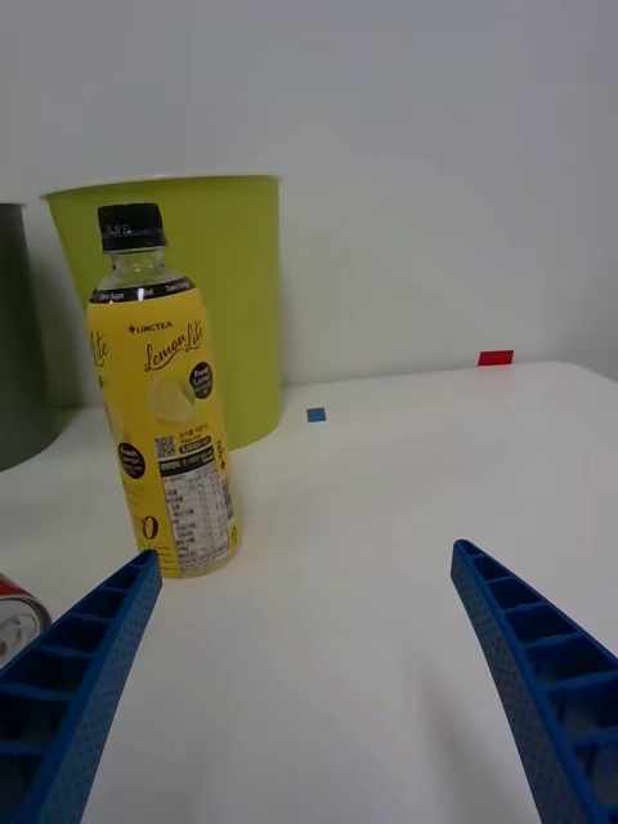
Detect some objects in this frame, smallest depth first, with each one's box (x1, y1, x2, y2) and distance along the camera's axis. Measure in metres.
1. yellow plastic bottle: [88, 203, 239, 577], 0.244 m
2. yellow-green bin: [44, 175, 279, 448], 0.395 m
3. blue tape square: [306, 407, 327, 424], 0.531 m
4. red tape piece: [478, 350, 514, 367], 0.645 m

